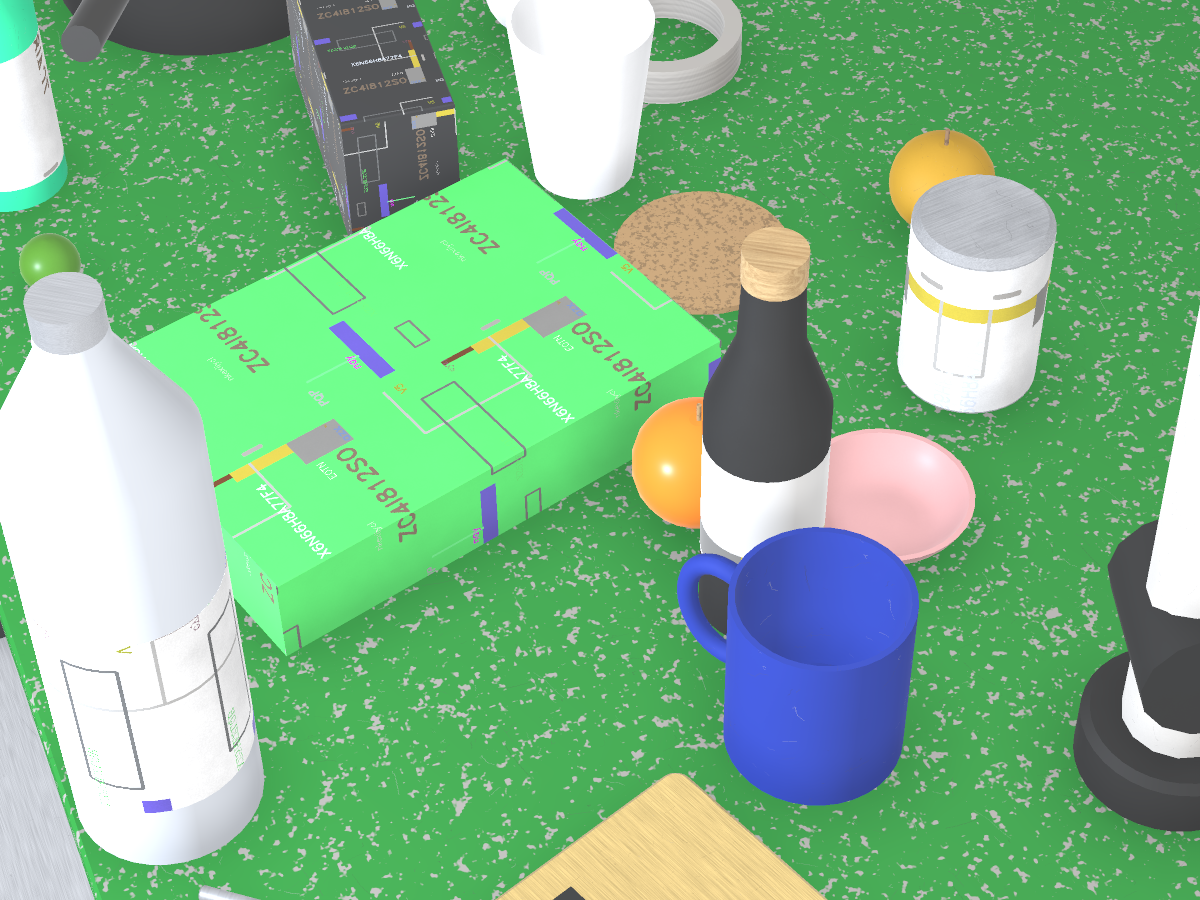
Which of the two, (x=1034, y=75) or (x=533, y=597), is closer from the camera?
(x=533, y=597)

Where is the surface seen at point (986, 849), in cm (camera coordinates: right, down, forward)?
(17.7, 18.3, 118.0)

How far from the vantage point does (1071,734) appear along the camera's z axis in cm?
122.5

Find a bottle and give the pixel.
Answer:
(126, 586)

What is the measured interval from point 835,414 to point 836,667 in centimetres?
27.3

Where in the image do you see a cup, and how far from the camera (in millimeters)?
(581, 97), 1435 millimeters

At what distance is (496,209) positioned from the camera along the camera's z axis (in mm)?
1415

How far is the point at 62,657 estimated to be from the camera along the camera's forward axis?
1082 mm

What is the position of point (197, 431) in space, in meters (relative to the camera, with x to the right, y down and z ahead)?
(-0.162, -0.007, 1.041)

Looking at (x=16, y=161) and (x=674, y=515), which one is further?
(x=16, y=161)

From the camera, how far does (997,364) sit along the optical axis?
4.413ft

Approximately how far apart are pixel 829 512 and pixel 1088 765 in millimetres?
203

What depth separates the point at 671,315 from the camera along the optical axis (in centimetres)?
135.4

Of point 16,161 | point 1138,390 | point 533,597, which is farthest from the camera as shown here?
point 16,161

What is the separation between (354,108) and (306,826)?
421 mm

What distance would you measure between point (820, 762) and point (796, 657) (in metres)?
0.085

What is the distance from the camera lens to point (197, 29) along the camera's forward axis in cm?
158.6

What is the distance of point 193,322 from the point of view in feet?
4.446

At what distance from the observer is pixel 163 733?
1113 mm
